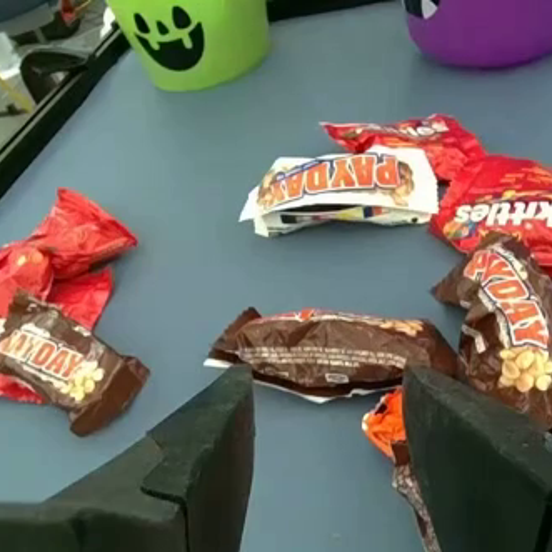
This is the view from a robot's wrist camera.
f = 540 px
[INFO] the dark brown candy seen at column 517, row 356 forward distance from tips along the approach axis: 0.063 m
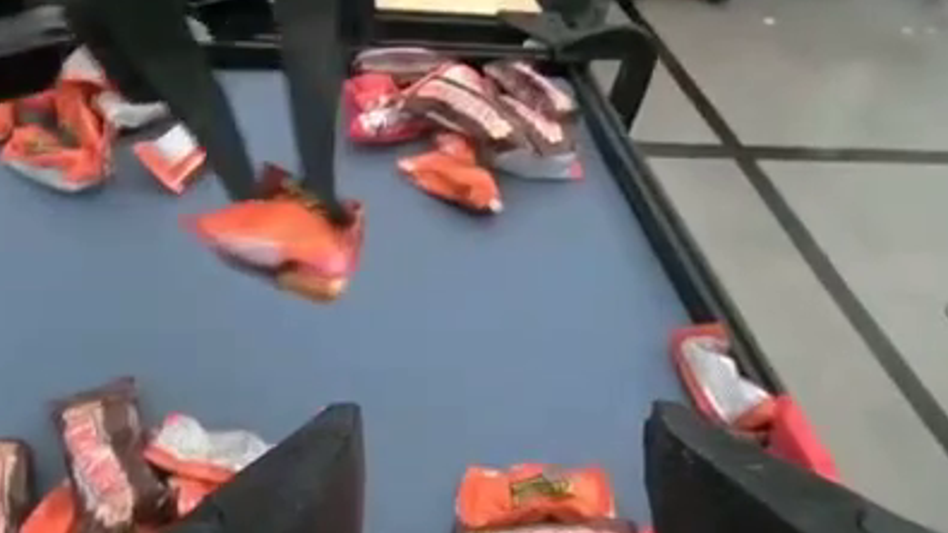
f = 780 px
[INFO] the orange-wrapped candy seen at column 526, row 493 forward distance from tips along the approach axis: 0.213 m
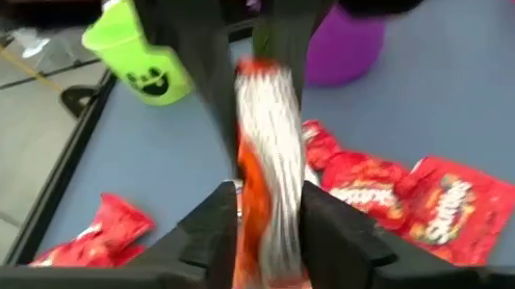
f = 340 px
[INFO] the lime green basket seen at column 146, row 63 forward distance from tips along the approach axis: 0.330 m
